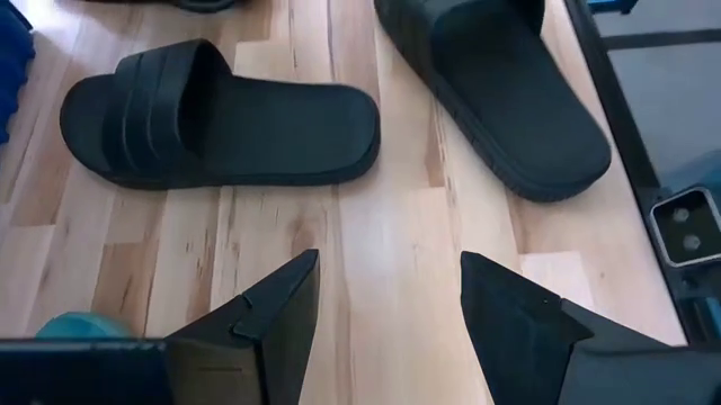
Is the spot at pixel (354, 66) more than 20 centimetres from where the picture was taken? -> Yes
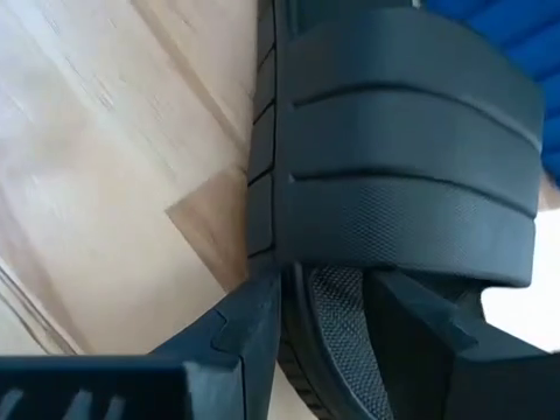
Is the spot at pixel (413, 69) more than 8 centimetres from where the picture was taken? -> Yes
